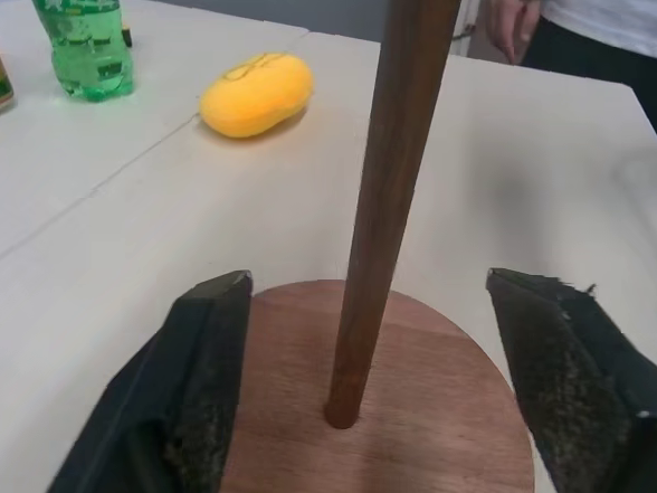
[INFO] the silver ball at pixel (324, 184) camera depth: Can't see any silver ball.
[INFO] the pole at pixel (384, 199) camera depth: 8.5 cm.
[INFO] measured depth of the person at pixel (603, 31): 66.3 cm.
